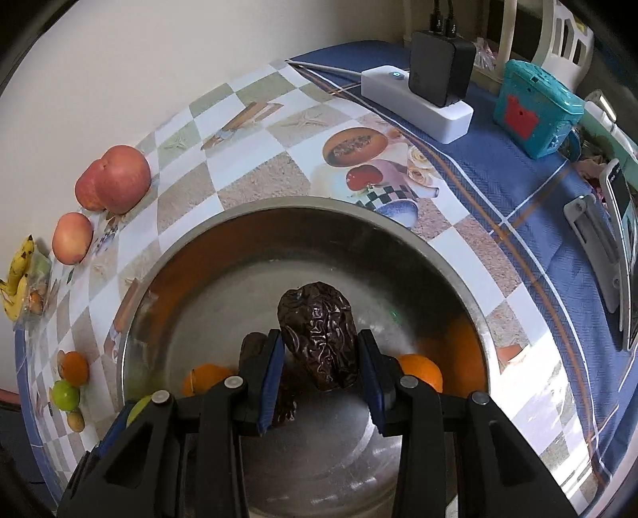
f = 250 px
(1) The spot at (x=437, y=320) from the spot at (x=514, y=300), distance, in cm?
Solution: 7 cm
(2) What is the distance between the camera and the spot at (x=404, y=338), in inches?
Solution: 5 in
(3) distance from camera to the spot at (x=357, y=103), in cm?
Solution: 21 cm
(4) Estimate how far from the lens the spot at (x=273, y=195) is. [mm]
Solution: 169 mm
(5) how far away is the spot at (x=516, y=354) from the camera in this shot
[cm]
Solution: 11 cm
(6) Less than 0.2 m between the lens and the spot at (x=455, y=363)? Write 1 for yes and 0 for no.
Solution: 1
